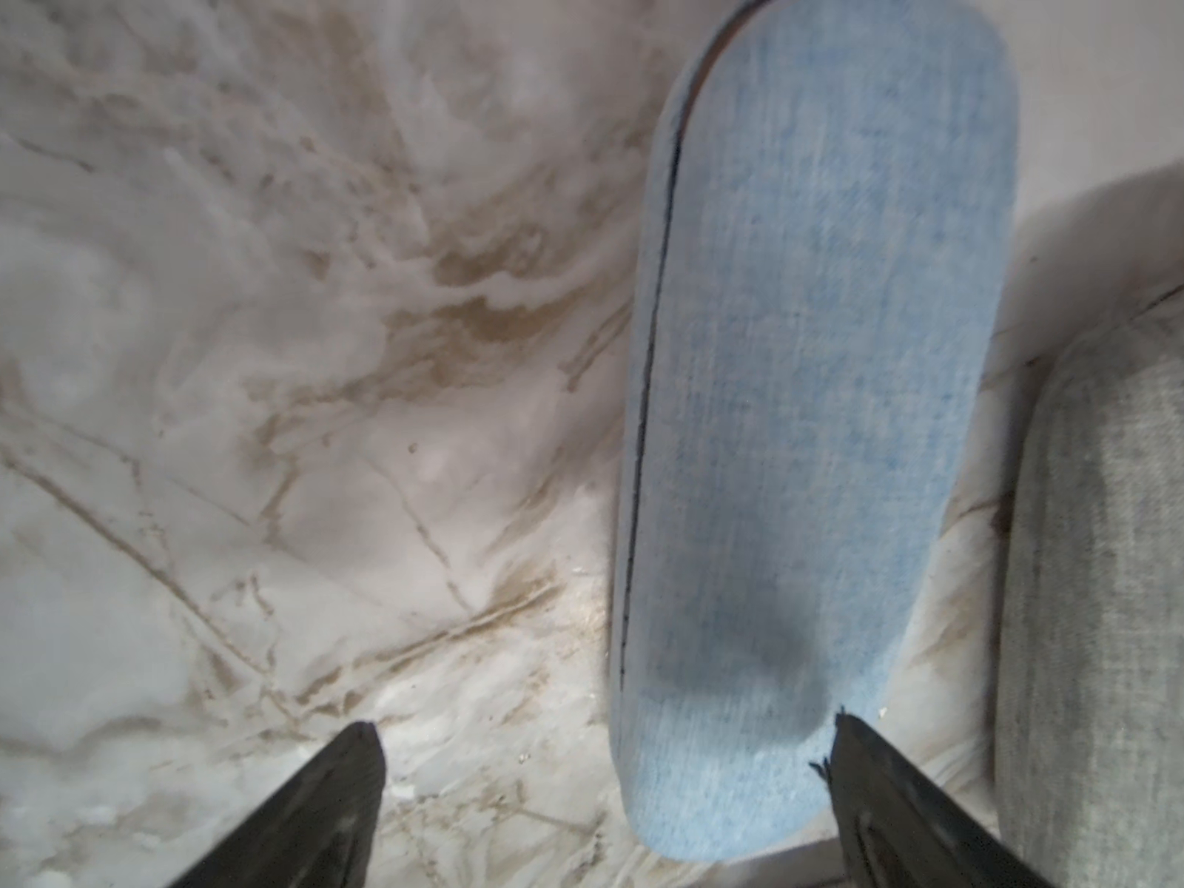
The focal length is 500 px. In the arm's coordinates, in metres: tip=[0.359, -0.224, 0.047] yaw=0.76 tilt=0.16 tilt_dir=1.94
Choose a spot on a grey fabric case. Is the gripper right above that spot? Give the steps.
Grey fabric case: at (1164, 576)
Going straight down, the gripper lands at: (597, 631)
Offset right in the picture ≈ 0.097 m
Offset up in the picture ≈ 0.033 m
Picture right, in the arm's axes = (cos(yaw), sin(yaw)) = (cos(0.76), sin(0.76)) = (0.725, 0.689)
Picture up, in the arm's axes = (-sin(yaw), cos(yaw)) = (-0.689, 0.725)
Move = offset right · picture right + offset up · picture up = 0.097 · (0.725, 0.689) + 0.033 · (-0.689, 0.725) = (0.048, 0.091) m
New position = tip + move = (0.359, -0.224) + (0.048, 0.091) = (0.407, -0.133) m
Distance to move = √(0.048² + 0.091²) = 0.103 m
Lined up (within 0.02 m)? 0.103 ≥ 0.02, so no
